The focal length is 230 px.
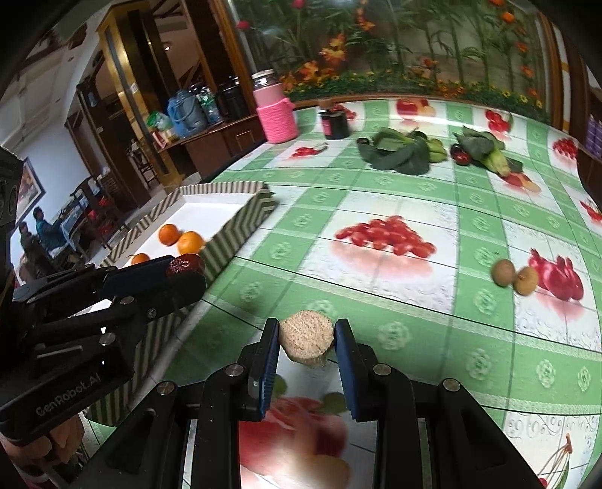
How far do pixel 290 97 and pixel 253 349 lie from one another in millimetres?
1425

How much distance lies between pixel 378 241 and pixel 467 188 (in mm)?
165

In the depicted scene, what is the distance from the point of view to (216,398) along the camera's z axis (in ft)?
0.208

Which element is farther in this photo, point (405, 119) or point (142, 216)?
point (142, 216)

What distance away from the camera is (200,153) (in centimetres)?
141.0

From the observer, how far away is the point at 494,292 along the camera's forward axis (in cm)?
14.1

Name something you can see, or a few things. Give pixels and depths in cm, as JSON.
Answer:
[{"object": "pale beige crumbly puck", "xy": [307, 340], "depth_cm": 11.0}]

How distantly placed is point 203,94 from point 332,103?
145.8 cm

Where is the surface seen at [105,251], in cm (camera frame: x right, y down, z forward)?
(-268.1, -22.2, 230.3)

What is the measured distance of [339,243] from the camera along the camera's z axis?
219mm

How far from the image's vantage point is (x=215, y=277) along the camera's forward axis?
0.228 meters

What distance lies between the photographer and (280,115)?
44.0 centimetres

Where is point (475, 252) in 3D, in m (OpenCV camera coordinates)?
(0.158, -0.014, 0.170)

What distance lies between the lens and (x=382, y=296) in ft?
0.558

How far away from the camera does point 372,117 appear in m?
0.442

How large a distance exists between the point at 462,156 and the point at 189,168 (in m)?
2.172

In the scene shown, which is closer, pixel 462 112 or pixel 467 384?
pixel 467 384

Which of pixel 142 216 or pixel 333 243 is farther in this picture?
pixel 142 216
